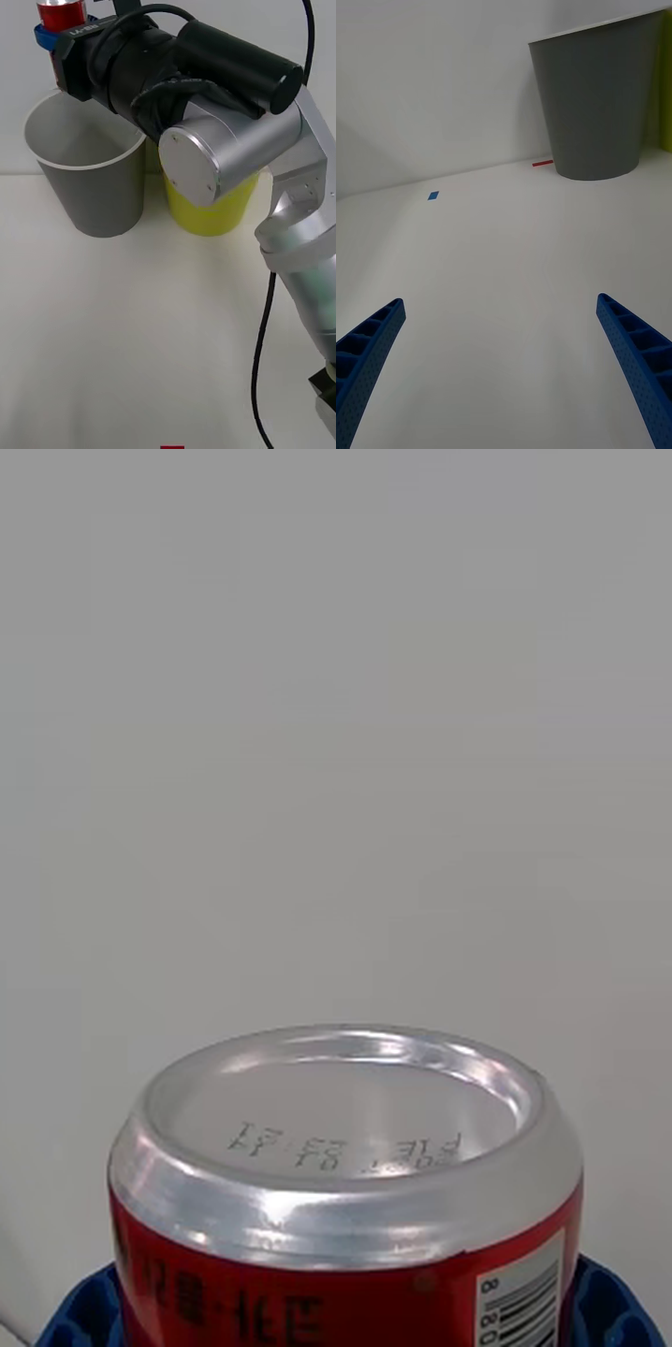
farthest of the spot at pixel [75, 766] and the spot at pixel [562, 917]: spot at pixel [75, 766]
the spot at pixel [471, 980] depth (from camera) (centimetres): 27.8
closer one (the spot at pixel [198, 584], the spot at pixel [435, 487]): spot at pixel [435, 487]
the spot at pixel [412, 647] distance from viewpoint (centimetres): 26.0
